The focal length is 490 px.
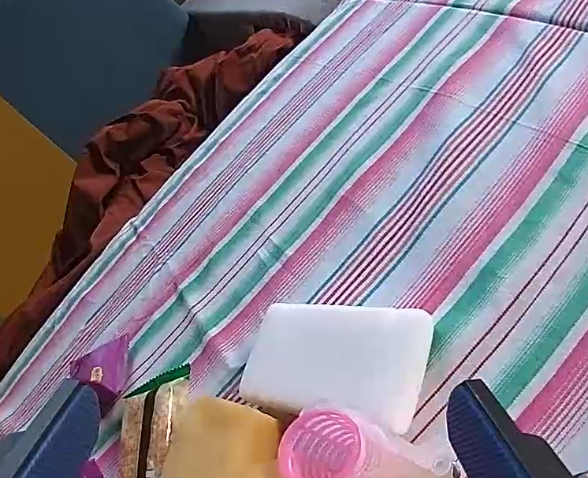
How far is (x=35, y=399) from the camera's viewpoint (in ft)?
1.318

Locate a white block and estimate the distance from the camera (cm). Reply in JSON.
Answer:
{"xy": [338, 358], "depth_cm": 22.4}

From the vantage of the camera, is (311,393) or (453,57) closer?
(311,393)

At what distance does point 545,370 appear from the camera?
0.179 m

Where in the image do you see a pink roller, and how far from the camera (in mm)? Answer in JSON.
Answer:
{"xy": [330, 457], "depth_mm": 149}

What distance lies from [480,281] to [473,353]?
3.8 cm

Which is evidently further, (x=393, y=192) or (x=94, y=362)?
(x=94, y=362)

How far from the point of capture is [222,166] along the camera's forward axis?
428 millimetres

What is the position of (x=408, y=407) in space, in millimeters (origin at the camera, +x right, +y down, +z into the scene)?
(50, 73, 198)

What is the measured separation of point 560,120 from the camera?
24.4cm

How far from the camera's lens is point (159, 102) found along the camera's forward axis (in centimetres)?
65.2

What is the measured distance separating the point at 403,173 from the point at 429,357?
0.126 metres

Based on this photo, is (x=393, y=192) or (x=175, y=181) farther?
(x=175, y=181)

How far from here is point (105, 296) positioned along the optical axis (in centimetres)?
42.6

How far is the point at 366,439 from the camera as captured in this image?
146mm

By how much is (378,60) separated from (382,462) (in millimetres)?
332

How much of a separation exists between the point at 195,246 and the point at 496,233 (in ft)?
0.776

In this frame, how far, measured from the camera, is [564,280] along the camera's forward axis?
0.641ft

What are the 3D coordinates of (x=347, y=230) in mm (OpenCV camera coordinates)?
(33, -5, 299)
